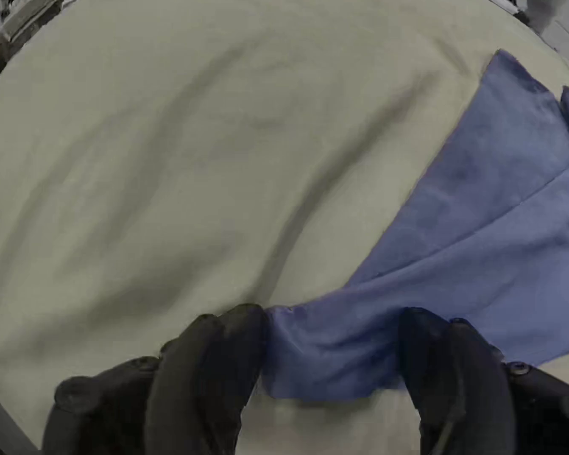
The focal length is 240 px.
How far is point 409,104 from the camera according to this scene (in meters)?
0.142

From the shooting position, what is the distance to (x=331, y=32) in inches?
6.51

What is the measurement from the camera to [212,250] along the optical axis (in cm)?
11.9

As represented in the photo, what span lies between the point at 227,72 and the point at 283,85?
44 mm

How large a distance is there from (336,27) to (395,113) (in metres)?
0.116

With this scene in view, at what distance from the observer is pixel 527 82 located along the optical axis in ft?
0.508

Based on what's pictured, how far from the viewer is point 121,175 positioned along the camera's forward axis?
0.409 ft

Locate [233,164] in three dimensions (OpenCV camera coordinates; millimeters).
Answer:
(-29, -34, 131)

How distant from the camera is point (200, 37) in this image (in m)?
0.162

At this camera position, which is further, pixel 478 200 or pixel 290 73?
pixel 290 73

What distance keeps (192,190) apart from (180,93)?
3.01 inches

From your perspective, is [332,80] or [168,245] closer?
[168,245]

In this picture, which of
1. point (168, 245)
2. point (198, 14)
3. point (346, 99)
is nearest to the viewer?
point (168, 245)

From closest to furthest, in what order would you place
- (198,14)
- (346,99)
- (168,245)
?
(168,245)
(346,99)
(198,14)

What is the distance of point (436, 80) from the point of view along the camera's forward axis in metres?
0.152

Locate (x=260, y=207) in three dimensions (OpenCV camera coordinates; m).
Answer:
(-0.012, -0.010, 0.124)

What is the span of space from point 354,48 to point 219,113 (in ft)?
0.415

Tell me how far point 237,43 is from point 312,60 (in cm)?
6.6

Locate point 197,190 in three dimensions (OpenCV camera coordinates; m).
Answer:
(-0.047, -0.019, 0.125)

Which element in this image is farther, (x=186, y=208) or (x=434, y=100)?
(x=434, y=100)

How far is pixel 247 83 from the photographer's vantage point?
143 millimetres

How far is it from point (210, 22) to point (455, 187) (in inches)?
10.09

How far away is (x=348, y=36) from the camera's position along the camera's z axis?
16.5 cm
